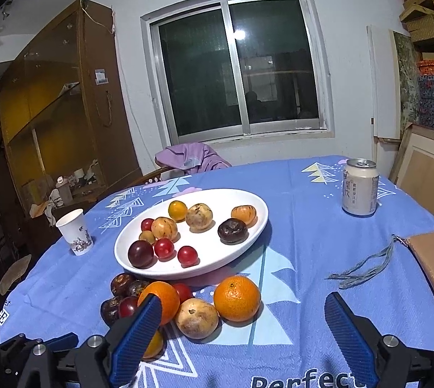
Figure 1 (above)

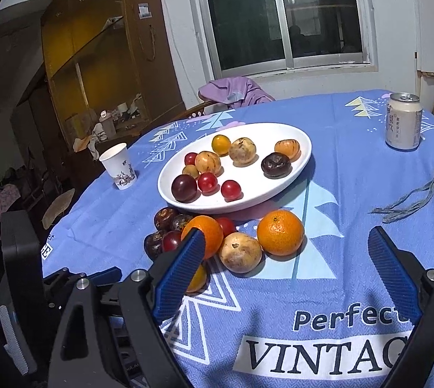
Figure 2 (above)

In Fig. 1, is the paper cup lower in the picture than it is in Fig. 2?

yes

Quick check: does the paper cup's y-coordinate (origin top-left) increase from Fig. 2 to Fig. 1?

yes

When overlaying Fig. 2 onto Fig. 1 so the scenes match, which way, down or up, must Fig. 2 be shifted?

down

